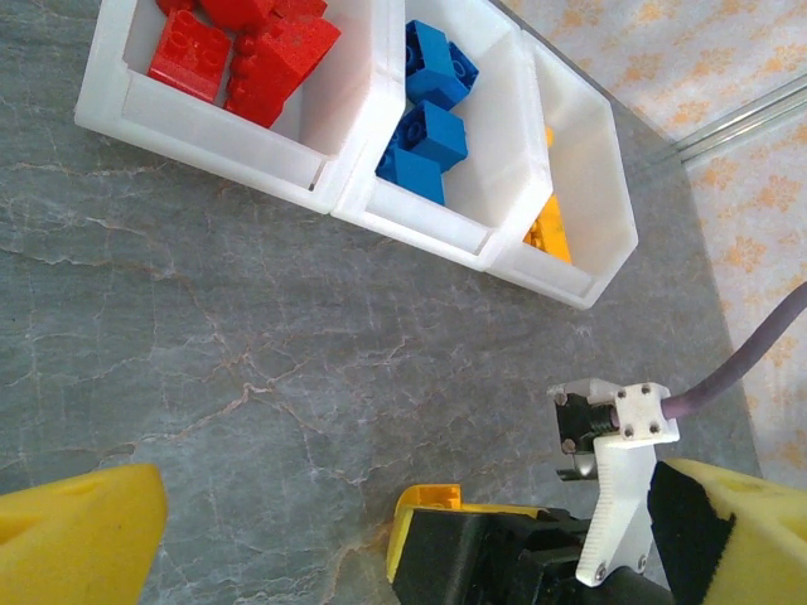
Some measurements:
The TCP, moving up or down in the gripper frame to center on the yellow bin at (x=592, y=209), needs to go 37 millimetres down.
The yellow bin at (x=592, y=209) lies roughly 373 millimetres from the fingertips.
